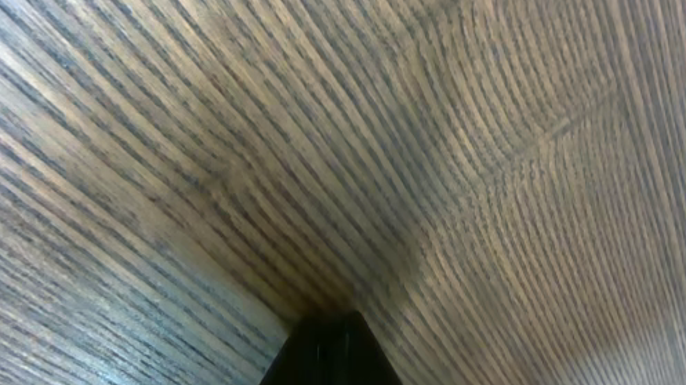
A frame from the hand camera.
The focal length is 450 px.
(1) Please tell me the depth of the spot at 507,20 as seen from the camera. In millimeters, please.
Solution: 84 millimetres.
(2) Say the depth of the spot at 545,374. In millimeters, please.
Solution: 141 millimetres.
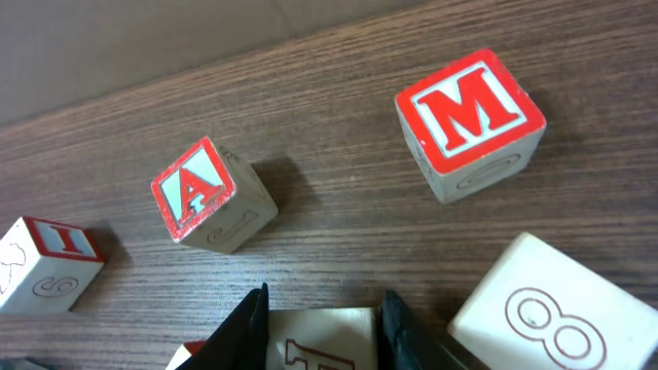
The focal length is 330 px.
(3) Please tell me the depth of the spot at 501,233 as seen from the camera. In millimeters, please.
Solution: 107 millimetres.
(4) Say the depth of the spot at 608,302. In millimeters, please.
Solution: 68 millimetres.
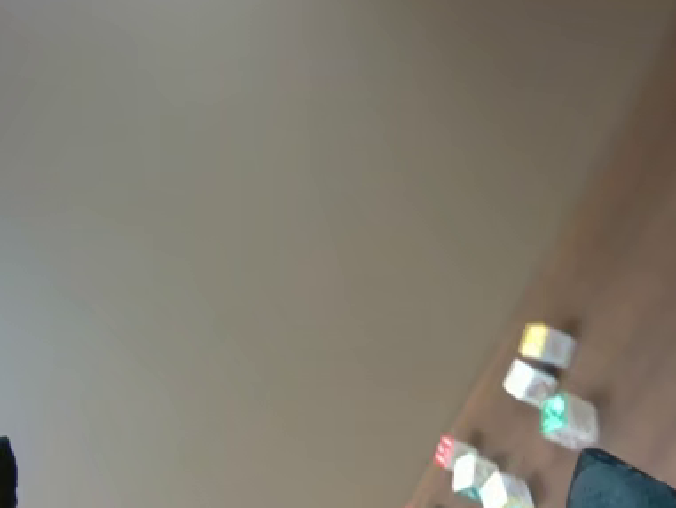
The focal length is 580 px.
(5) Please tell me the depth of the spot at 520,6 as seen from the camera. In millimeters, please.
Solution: 606 millimetres.
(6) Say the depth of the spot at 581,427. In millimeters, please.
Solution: 466 millimetres.
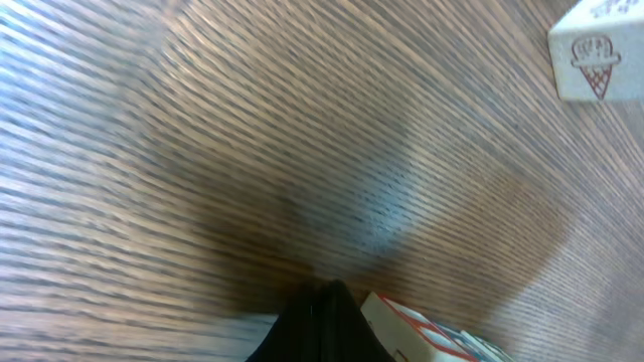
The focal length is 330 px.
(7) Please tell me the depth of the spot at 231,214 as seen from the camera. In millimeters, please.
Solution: 82 millimetres.
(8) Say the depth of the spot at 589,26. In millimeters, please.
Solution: 106 millimetres.
